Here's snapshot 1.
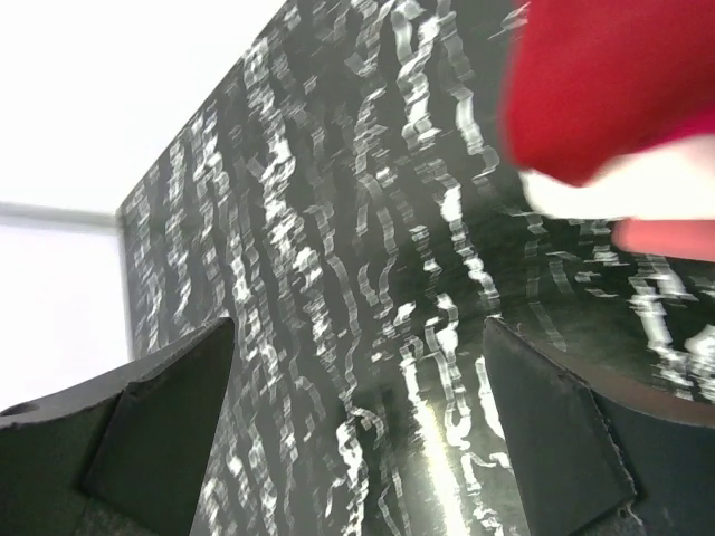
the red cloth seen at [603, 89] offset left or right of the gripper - Right by 84 mm.
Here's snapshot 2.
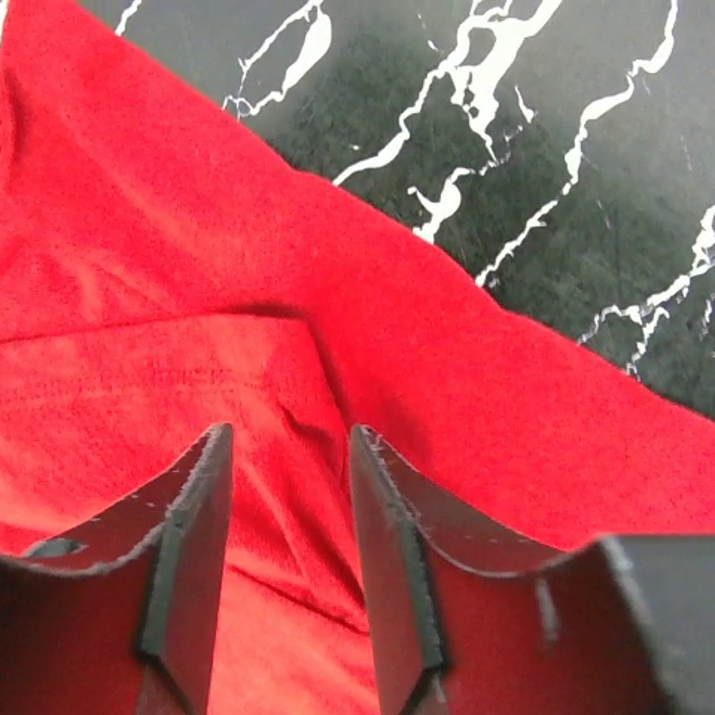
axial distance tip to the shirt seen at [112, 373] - 46 mm.
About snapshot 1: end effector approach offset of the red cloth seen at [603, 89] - 61 mm.
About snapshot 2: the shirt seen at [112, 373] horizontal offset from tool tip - Left by 62 mm.
